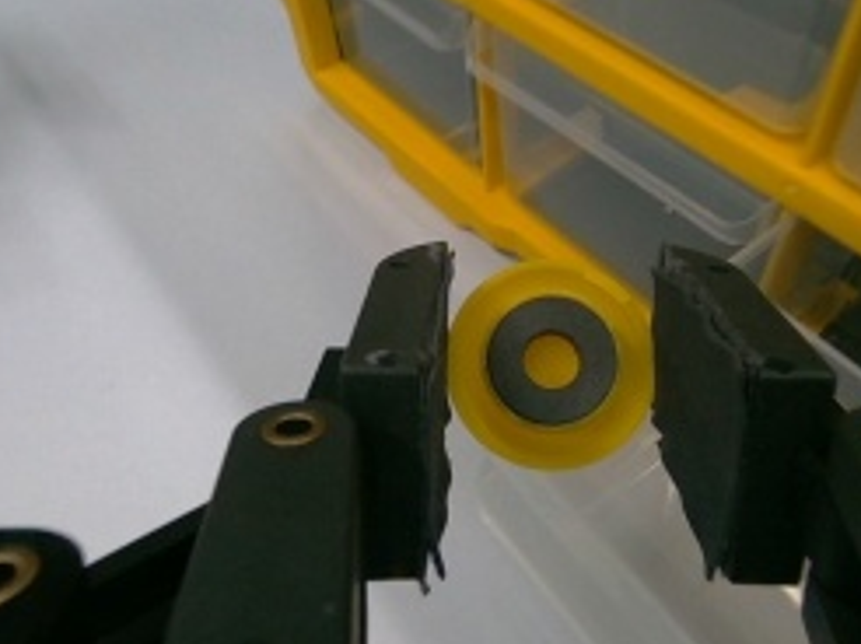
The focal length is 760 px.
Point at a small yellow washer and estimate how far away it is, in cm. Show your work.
Location: (551, 341)
Endpoints: (551, 264), (551, 467)
Apparent size = 467 - 264 = 203 px
Physical size ≈ 2.3 cm
Depth = focal length × physical size / apparent size = 760 × 2.3 / 203 = 8.6 cm
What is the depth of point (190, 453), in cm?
27.0
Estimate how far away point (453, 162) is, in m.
0.327
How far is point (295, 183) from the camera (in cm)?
35.9
